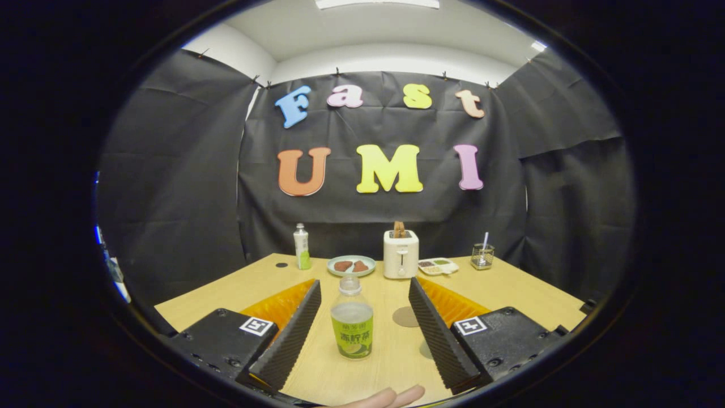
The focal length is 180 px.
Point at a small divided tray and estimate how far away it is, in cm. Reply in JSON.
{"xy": [438, 266], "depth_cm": 62.8}
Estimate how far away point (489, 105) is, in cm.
85.9
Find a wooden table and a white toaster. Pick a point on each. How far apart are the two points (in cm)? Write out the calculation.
Wooden table: pixel (510, 287), depth ≈ 37.6 cm
White toaster: pixel (401, 253), depth ≈ 55.9 cm
Difference in the image plane ≈ 35.4 cm
Depth difference = 55.9 - 37.6 = 18.3 cm
Distance = sqrt(difference in the image plane^2 + depth difference^2) = sqrt(35.4^2 + 18.3^2) = 39.9 cm
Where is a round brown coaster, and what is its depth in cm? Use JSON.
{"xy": [405, 317], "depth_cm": 33.2}
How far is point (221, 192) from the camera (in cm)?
67.0
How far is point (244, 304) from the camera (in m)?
0.296
